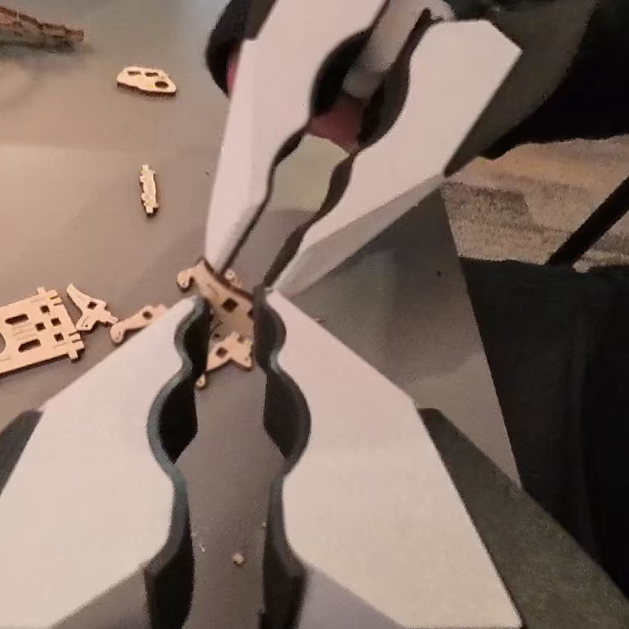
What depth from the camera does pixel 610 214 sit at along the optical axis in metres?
0.772

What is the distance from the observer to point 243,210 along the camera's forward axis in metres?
0.153

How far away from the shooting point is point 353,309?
27.1 centimetres

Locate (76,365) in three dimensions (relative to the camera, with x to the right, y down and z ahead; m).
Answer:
(-0.094, 0.020, 0.210)

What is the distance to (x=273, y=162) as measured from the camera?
0.514ft

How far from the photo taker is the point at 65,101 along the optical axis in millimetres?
297

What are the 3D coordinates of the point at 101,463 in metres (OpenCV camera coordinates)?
(-0.032, 0.022, 0.079)

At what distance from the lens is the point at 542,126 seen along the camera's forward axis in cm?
32.3

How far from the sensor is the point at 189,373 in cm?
10.1

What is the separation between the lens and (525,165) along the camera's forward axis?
1.715 metres

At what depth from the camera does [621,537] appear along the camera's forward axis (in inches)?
8.66

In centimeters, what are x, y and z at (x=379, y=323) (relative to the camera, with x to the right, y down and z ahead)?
(2.6, 0.5, 27.1)
